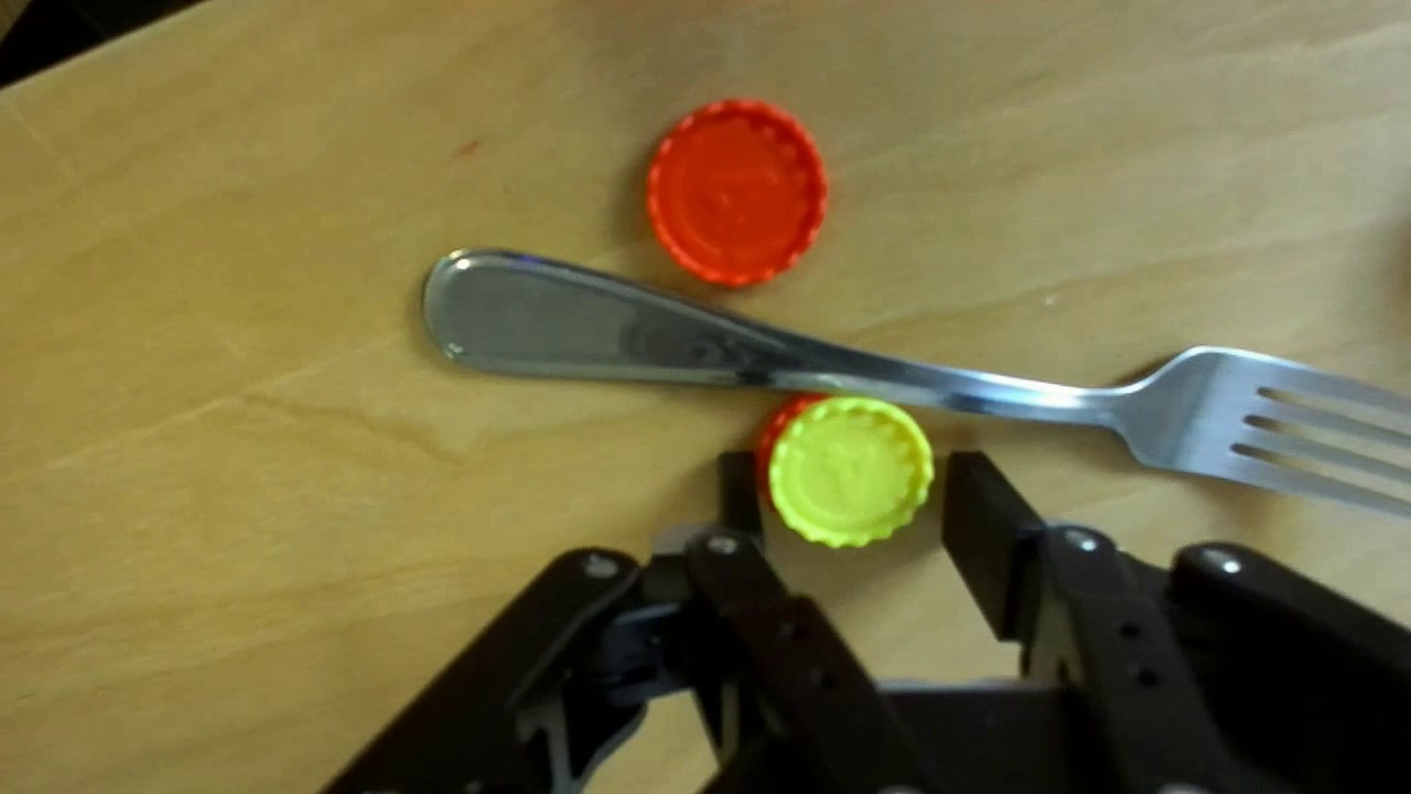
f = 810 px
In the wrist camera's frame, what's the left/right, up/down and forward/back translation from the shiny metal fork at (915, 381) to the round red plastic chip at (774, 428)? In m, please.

Left: 0.026 m, then down: 0.009 m, then forward: 0.007 m.

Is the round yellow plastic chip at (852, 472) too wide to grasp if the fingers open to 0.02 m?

Yes.

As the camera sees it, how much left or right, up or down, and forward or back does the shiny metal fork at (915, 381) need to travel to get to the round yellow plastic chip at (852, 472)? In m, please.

Left: 0.010 m, then down: 0.018 m, then forward: 0.008 m.

